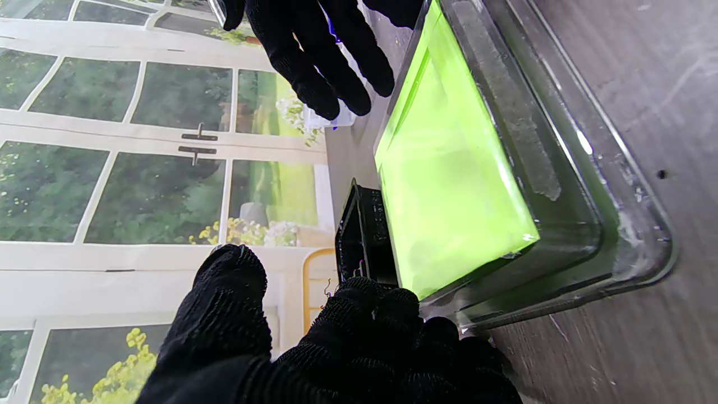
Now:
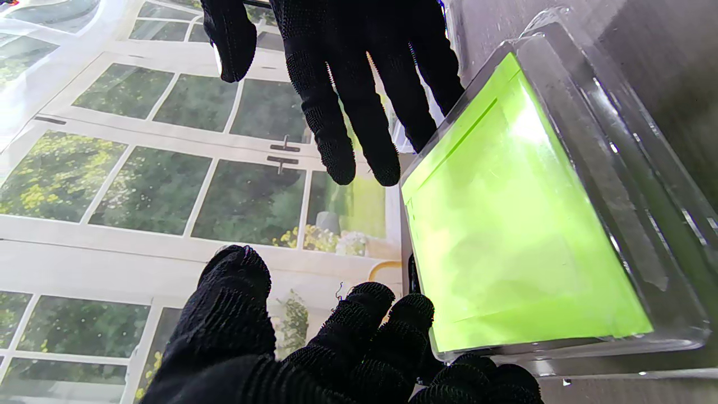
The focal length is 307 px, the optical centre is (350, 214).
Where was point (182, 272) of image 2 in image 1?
[74, 286]
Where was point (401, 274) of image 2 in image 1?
[336, 260]
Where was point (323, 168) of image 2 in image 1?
[245, 156]
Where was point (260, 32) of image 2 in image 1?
[166, 12]
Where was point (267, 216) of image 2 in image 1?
[181, 212]
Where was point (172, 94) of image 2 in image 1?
[54, 80]
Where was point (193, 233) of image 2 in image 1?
[87, 239]
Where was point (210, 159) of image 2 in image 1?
[106, 153]
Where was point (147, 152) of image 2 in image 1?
[22, 147]
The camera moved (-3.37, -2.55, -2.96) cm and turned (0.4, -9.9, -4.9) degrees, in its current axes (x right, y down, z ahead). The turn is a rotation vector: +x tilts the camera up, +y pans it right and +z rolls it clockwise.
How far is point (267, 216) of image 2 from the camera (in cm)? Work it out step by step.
In image 1: (181, 212)
Lens distortion: small
With the camera's turn undone = (181, 212) rotated by (-0.4, 9.9, 4.9) degrees = (245, 203)
Parallax in x = 245 − 267 = -22 px
Pixels from centre = 245 − 350 = -105 px
Depth = (focal length × move right − pixels from centre × move ahead) ÷ parallax = (307 × (-3.37) − (-105) × (-2.96)) ÷ (-22) = (-1034.59 − 310.8) ÷ (-22) = -1345.39 ÷ (-22) = 61.2 cm
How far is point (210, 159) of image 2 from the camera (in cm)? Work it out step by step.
In image 1: (106, 153)
Lens distortion: small
With the camera's turn undone = (106, 153) rotated by (-0.4, 9.9, 4.9) degrees = (188, 145)
Parallax in x = 188 − 210 = -22 px
Pixels from centre = 188 − 350 = -162 px
Depth = (focal length × move right − pixels from centre × move ahead) ÷ parallax = (307 × (-3.37) − (-162) × (-2.96)) ÷ (-22) = (-1034.59 − 479.52) ÷ (-22) = -1514.11 ÷ (-22) = 68.8 cm
